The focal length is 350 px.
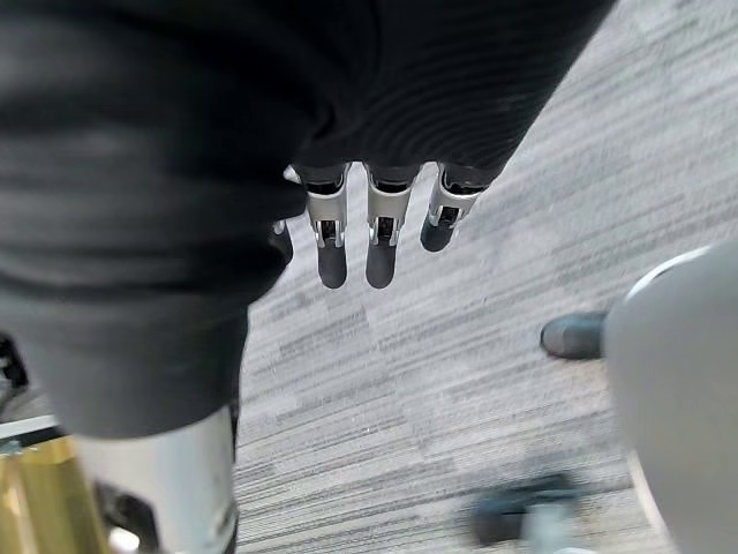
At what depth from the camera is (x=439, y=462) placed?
557 millimetres

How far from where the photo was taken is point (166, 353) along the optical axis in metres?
0.051

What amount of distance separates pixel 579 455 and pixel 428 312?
28.6 centimetres

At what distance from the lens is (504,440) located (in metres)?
0.517

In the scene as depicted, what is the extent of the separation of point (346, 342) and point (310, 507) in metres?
0.334

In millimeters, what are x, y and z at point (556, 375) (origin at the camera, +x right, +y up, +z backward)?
(279, -119, -488)

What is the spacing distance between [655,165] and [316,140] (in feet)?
1.852

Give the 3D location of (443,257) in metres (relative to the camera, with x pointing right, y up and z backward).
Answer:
(0.135, 0.054, -0.554)

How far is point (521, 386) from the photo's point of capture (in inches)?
20.00

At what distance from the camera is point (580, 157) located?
482 mm

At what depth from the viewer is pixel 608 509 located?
0.459 m

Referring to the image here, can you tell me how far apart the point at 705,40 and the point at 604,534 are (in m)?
0.664

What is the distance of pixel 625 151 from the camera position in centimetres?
46.0

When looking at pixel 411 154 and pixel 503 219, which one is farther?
pixel 503 219

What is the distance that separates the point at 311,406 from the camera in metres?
0.665

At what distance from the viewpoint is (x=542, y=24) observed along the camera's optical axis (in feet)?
0.158

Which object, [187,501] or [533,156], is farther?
[533,156]

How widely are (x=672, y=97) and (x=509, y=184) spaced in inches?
8.65

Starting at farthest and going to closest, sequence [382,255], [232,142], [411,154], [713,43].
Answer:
[713,43], [382,255], [411,154], [232,142]

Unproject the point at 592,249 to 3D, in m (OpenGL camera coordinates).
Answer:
(0.320, 0.057, -0.474)

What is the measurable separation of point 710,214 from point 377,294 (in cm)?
45.6

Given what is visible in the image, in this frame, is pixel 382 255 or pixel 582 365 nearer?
pixel 382 255

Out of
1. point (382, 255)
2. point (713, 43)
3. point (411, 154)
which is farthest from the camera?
point (713, 43)
